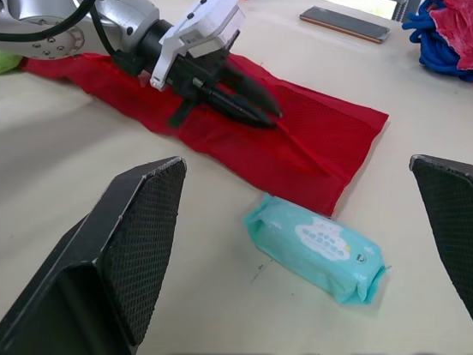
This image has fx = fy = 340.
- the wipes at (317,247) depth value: 22.4 centimetres
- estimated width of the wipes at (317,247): 4.5 centimetres
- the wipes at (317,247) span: 9.8 centimetres
